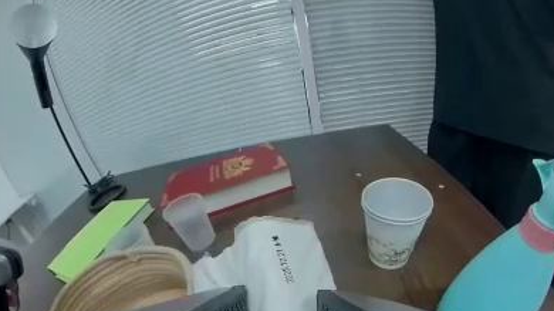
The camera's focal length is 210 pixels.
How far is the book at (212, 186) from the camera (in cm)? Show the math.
True size: about 26.3 cm
Edges: (159, 205), (286, 162)
Size in pixels = sqrt((286 - 159)^2 + (205 - 162)^2) = 134 px
Distance = focal length * true size / size in pixels = 210 * 26.3 / 134 = 41.2 cm
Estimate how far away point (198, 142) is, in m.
0.802
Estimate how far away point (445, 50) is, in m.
0.388
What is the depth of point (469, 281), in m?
0.132
